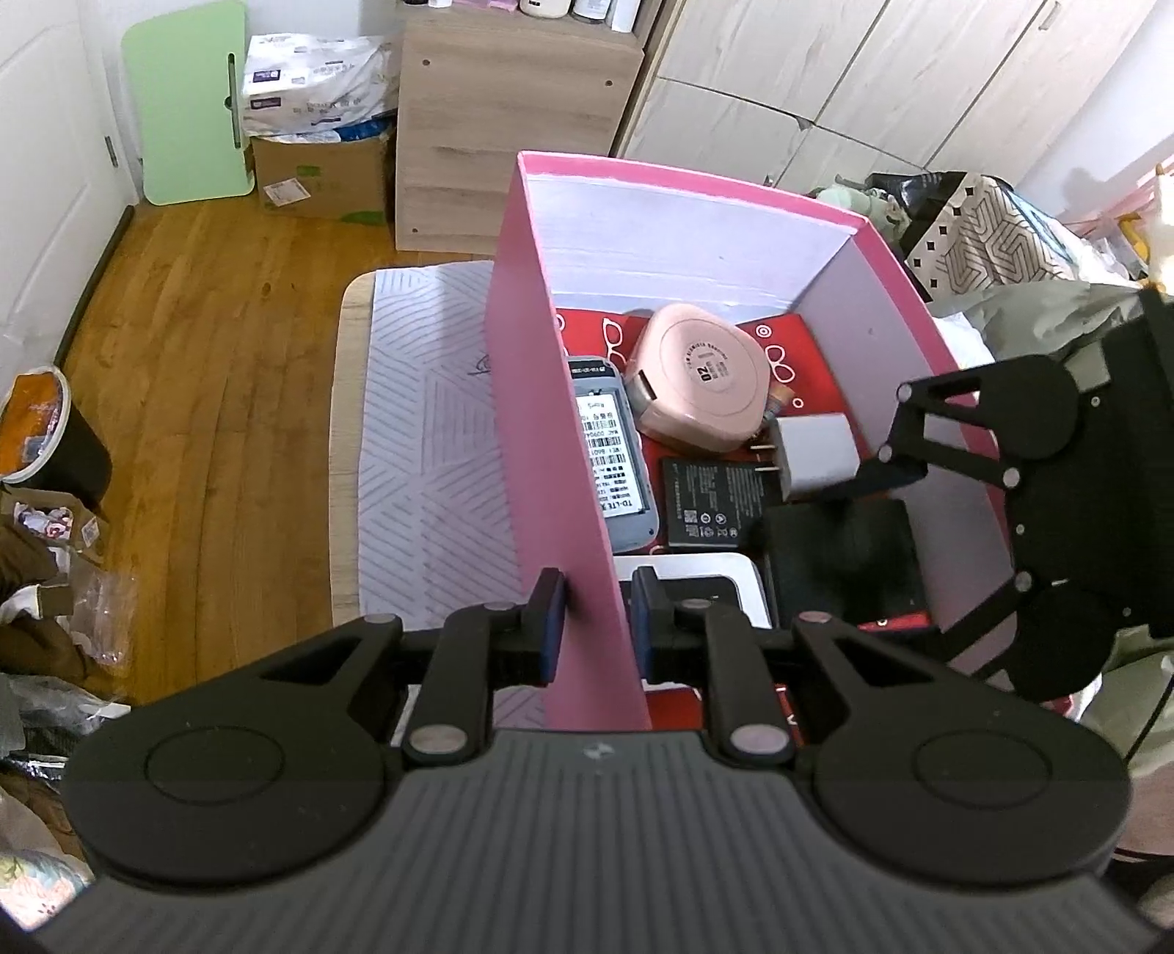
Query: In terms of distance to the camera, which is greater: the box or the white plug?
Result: white plug
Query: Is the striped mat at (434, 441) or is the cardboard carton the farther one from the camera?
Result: cardboard carton
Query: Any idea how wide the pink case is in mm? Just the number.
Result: 75
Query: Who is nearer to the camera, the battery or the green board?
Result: battery
